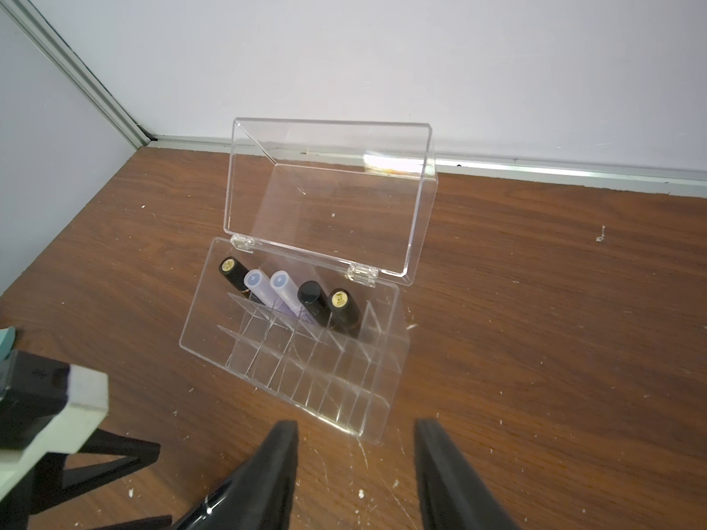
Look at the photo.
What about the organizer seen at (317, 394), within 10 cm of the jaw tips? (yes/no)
No
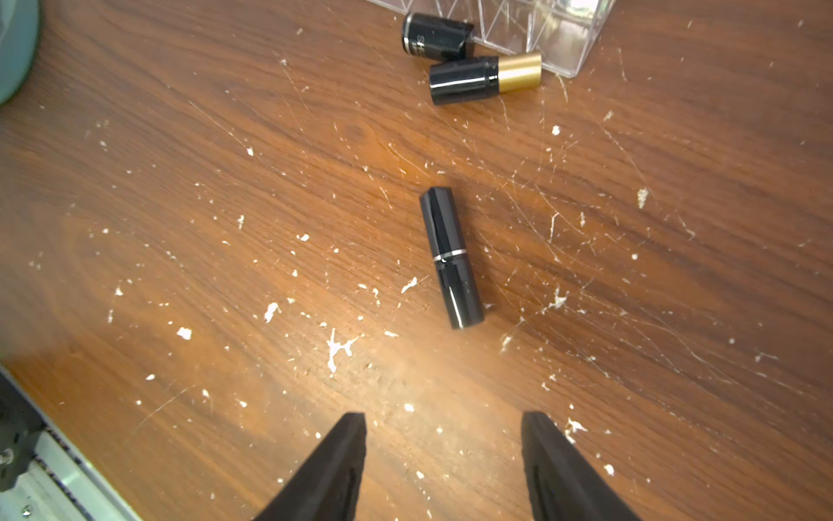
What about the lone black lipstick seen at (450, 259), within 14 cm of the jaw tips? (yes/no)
Yes
